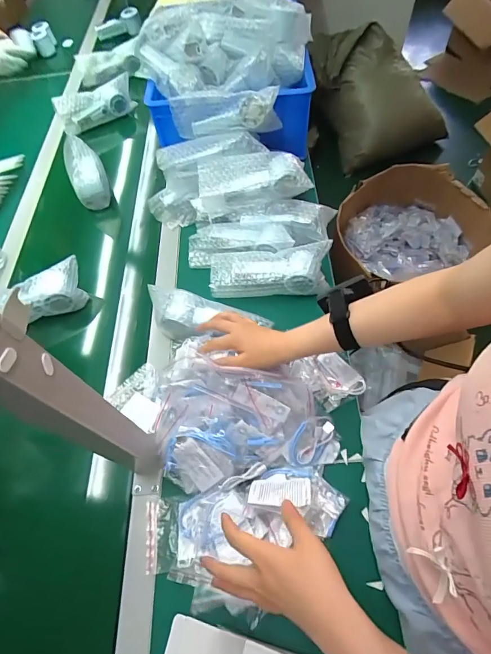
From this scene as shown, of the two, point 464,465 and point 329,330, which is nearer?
point 464,465

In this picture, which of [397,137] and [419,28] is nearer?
[397,137]

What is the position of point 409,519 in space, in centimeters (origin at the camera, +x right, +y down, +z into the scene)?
(14.5, 17.2, 32.8)

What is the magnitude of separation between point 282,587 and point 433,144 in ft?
7.170

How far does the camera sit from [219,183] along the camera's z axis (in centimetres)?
69.6

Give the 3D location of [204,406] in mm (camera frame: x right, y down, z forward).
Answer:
(-58, 112, 519)

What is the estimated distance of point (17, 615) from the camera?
0.695m

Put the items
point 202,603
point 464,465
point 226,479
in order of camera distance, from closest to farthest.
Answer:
point 464,465
point 202,603
point 226,479

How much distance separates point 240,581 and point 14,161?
3.298ft

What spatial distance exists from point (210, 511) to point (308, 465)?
0.479 ft

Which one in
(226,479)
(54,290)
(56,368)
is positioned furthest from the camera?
(54,290)

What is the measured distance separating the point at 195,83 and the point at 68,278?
0.448m

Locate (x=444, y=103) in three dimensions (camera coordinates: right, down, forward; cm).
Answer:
(109.6, -123.2, 202.8)

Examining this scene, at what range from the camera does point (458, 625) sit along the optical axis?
0.285 meters

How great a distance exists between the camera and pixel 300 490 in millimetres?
474

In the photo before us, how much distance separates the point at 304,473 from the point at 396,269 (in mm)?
923

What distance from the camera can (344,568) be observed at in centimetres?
46.5

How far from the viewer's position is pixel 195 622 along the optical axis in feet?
1.432

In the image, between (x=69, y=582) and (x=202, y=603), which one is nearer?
(x=202, y=603)

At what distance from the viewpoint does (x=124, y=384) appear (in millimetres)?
605

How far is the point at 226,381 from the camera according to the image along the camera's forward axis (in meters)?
0.501

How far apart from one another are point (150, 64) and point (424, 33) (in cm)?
220.4

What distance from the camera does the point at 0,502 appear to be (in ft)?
2.414
